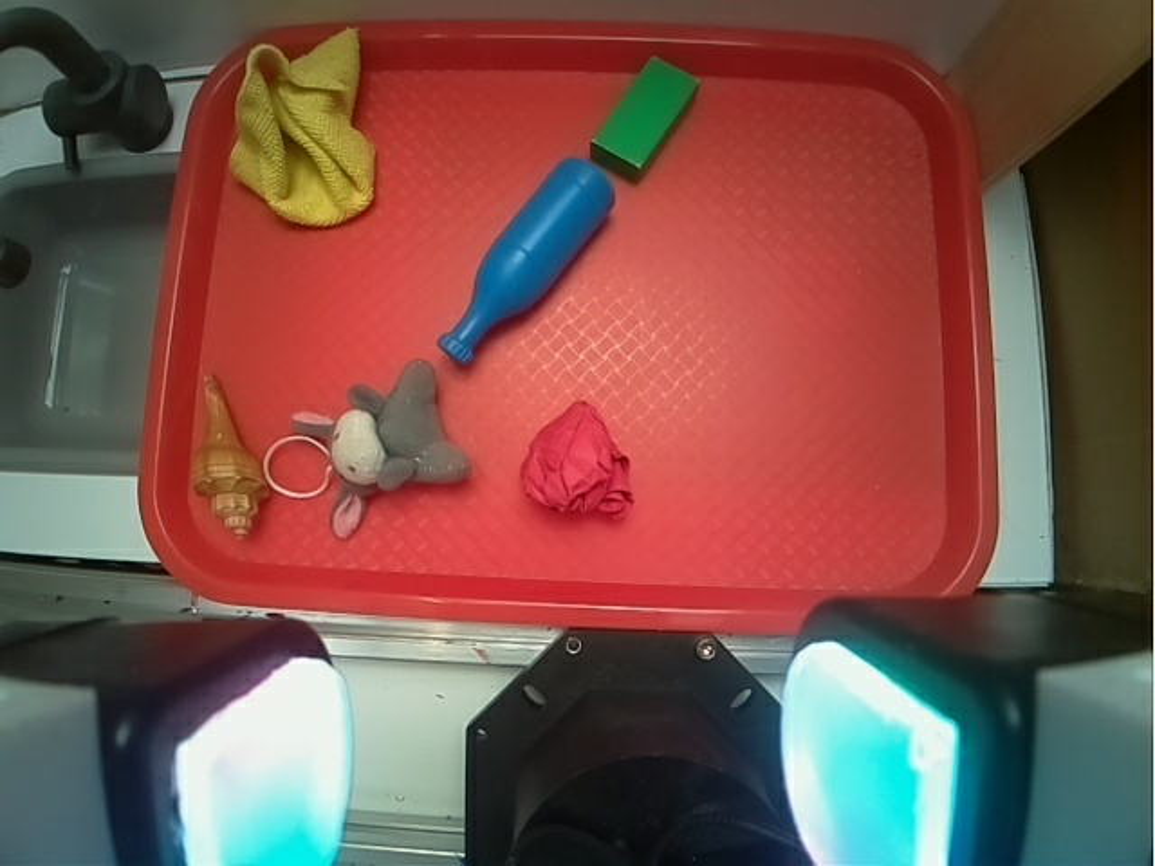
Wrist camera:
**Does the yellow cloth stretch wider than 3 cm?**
yes

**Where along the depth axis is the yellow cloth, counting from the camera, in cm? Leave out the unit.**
28.3

